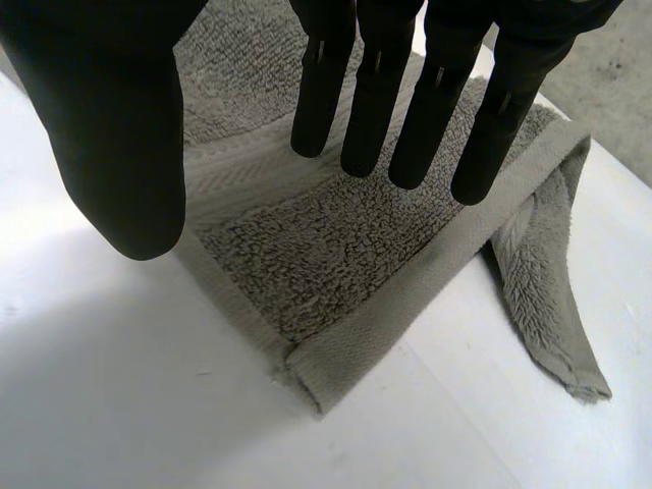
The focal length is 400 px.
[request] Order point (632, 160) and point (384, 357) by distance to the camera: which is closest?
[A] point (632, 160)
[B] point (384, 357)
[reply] [B]
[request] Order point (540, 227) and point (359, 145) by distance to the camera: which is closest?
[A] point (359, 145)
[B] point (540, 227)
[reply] [A]
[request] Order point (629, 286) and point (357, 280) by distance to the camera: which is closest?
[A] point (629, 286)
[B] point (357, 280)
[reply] [B]
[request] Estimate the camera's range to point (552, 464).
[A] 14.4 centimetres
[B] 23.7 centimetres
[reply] [A]
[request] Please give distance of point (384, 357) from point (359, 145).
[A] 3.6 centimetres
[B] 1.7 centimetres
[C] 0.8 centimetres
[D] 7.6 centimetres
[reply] [D]
